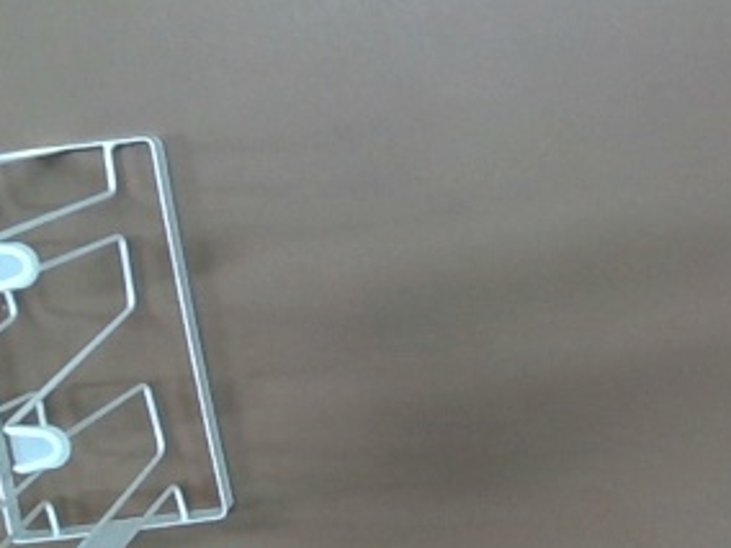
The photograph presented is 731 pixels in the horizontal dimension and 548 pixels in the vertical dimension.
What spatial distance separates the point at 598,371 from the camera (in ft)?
1.84

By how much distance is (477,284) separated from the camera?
559 mm

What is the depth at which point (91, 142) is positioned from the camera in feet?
1.88

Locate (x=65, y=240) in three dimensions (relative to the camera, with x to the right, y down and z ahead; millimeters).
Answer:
(-165, -19, 586)

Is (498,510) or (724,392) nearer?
(724,392)

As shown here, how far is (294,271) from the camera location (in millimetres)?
573

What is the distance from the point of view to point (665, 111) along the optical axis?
0.52 meters

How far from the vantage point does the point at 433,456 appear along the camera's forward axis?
586mm

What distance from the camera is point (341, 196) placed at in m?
0.56

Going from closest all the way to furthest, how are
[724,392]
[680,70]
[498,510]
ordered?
[680,70] < [724,392] < [498,510]

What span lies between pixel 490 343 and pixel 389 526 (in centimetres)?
12.8

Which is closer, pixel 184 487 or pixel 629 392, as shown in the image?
pixel 629 392

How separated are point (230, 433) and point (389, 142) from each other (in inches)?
7.67

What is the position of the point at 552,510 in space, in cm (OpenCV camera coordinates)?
(11.1, 13.9, 58.3)

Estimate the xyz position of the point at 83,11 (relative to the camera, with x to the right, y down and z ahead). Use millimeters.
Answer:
(-150, -142, 557)

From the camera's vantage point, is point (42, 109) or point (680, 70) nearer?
point (680, 70)

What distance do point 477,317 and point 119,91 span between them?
23.3 cm

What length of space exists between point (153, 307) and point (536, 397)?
0.735ft

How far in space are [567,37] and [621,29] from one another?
0.03 m

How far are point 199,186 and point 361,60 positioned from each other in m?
0.12

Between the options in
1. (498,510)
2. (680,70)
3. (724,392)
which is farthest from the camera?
(498,510)

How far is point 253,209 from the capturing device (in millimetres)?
568

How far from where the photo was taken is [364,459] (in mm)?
592
